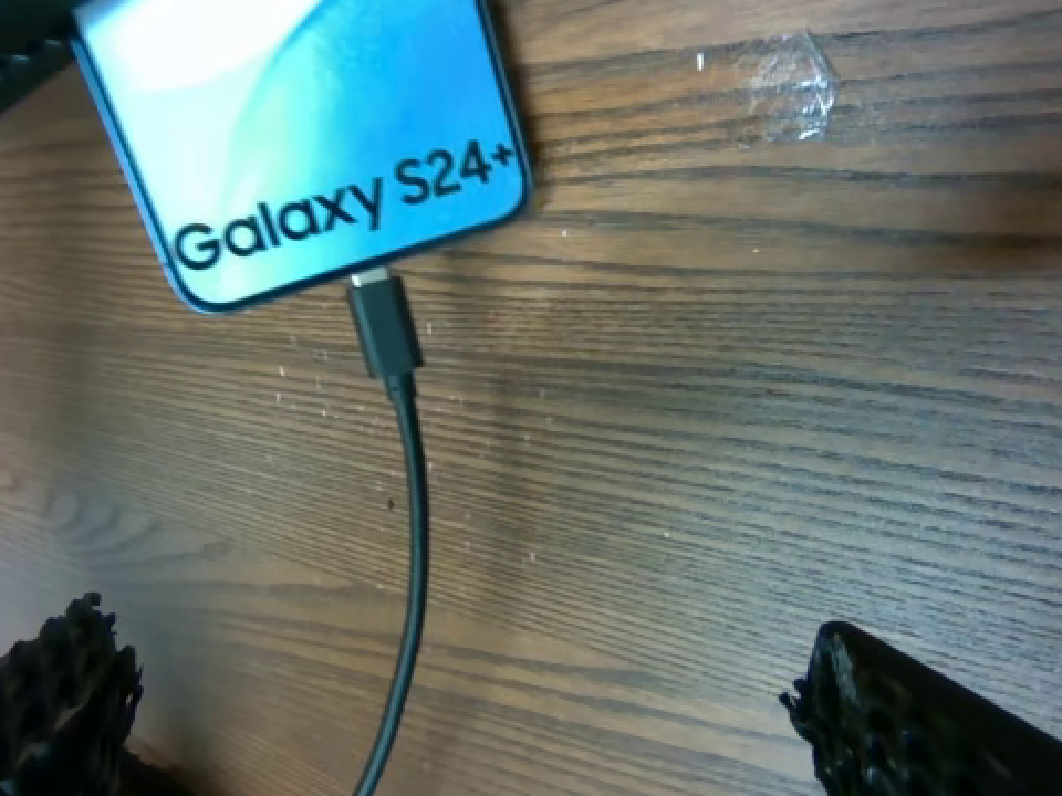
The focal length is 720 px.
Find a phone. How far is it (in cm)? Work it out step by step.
Pixel: (313, 113)
Edges: (124, 168), (497, 48)
Size in pixels = √((497 - 124)² + (168 - 48)²) = 392 px
Real size ≈ 7.7 cm
Depth = focal length × real size / size in pixels = 720 × 7.7 / 392 = 14.1 cm
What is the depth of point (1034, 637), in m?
0.139
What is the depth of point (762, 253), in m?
0.139
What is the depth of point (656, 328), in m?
0.157
